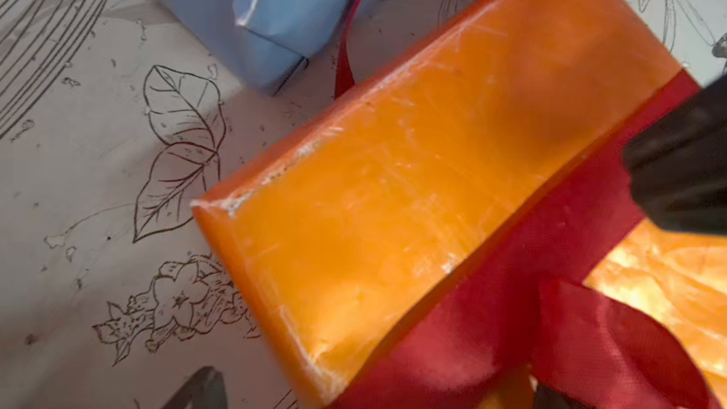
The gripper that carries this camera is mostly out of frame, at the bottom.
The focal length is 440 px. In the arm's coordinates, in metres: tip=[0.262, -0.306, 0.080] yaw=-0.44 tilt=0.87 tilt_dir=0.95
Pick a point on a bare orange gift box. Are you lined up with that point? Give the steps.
Bare orange gift box: pixel (345, 225)
Spot straight below the gripper: (382, 394)
Error right in the picture ≈ -0.010 m
Error up in the picture ≈ 0.033 m
Picture right, in the arm's axes = (cos(yaw), sin(yaw)) = (cos(-0.44), sin(-0.44)) = (0.905, -0.426)
Picture up, in the arm's axes = (-sin(yaw), cos(yaw)) = (0.426, 0.905)
Move = error right × picture right + error up × picture up = -0.010 × (0.905, -0.426) + 0.033 × (0.426, 0.905) = (0.005, 0.034) m
New position = tip + move = (0.262, -0.306) + (0.005, 0.034) = (0.267, -0.272) m
Length of the move = √(0.005² + 0.034²) = 0.034 m
Lined up (within 0.02 m)? 0.034 ≥ 0.02, so no
